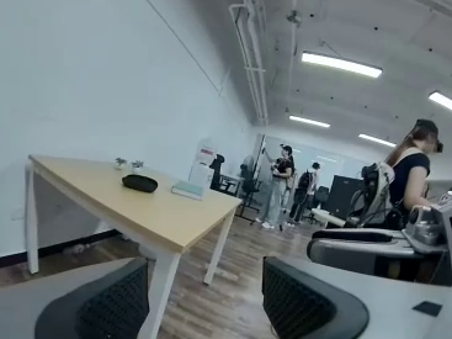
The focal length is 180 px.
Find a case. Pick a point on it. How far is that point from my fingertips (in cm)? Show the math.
Where the fingertips would meet: at (220, 250), depth: about 11.0 cm
Case: at (141, 181), depth: about 83.8 cm
Forward = object depth - fingertip depth = 83.8 - 11.0 = 72.8 cm
Right of the fingertips: about -31.8 cm
Down from the fingertips: about 2.4 cm
Distance = sqrt(forward^2 + right^2 + down^2) = sqrt(72.8^2 + (-31.8)^2 + 2.4^2) = 79.5 cm
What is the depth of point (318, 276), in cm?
6.3
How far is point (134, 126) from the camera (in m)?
1.620
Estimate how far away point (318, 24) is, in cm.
248.6
